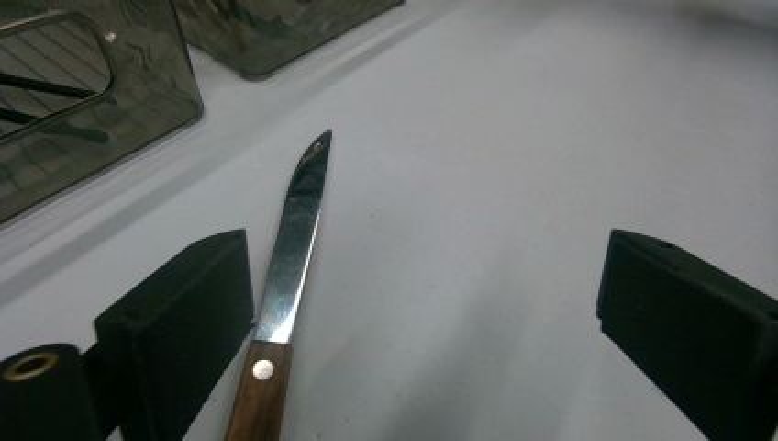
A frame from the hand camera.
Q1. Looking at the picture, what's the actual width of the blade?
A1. 1.4 centimeters

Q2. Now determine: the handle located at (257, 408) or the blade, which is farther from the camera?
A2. the blade

